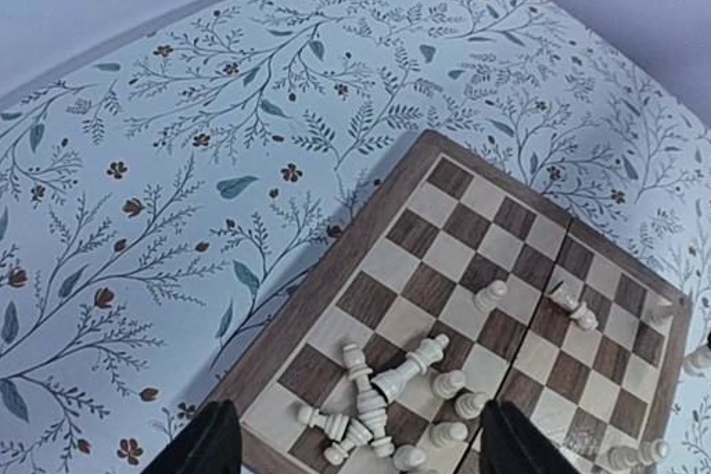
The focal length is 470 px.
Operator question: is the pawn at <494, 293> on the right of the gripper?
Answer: Yes.
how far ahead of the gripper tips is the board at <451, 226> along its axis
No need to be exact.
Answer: I'd say 23 cm.
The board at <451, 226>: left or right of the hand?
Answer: Should be right.
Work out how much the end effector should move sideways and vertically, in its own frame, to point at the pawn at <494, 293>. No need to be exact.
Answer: The alignment correction needed for the pawn at <494, 293> in the tool frame is 8 cm to the right and 10 cm down.
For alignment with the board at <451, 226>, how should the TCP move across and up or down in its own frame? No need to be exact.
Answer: Move the gripper 7 cm to the right and 8 cm down.
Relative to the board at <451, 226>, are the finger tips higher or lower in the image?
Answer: In the image, the finger tips appear lower than the board at <451, 226>.
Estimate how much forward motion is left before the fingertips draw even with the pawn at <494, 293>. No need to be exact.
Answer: Roughly 17 cm ahead of the tips.
